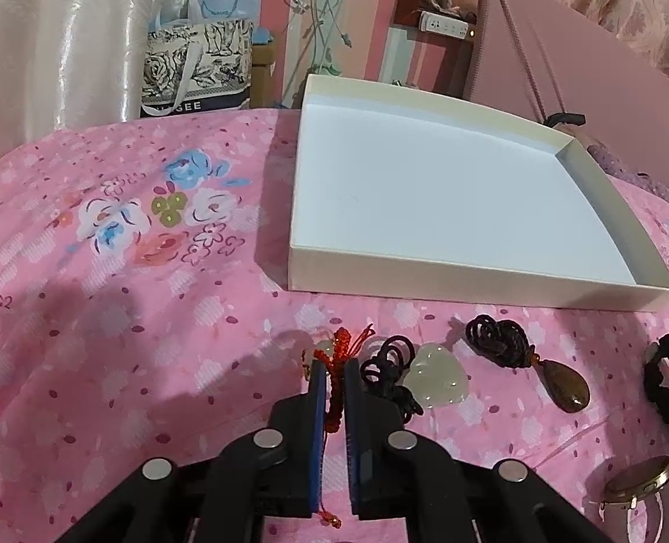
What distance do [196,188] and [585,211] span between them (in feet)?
1.20

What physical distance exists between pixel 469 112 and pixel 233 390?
0.35 m

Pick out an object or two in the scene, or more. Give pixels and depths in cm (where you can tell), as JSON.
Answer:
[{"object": "brown teardrop pendant", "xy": [568, 386], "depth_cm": 16.3}, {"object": "empty white tray", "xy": [450, 274], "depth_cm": 17.8}, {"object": "red cord necklace", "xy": [337, 360]}, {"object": "pink headboard", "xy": [594, 55], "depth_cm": 80.8}, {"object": "gold watch", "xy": [643, 484]}]

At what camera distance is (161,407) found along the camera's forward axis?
133 mm

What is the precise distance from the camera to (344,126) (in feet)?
1.02

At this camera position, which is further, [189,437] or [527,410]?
[527,410]

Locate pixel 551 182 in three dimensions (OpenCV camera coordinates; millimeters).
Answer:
(232, -97, 323)

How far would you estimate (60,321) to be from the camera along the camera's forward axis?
0.14 metres

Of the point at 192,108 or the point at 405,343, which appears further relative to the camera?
the point at 192,108

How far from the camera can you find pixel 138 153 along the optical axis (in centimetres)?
24.8

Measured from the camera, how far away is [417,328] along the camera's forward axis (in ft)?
0.61

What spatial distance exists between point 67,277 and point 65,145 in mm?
196

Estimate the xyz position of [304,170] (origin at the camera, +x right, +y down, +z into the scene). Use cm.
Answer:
(-2.2, -7.5, 25.8)

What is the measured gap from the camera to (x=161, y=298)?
6.60 inches

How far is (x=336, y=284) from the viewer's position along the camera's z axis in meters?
0.18

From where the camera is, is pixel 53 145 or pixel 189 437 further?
pixel 53 145

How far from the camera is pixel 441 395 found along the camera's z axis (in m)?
0.16

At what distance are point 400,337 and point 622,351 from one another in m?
0.18
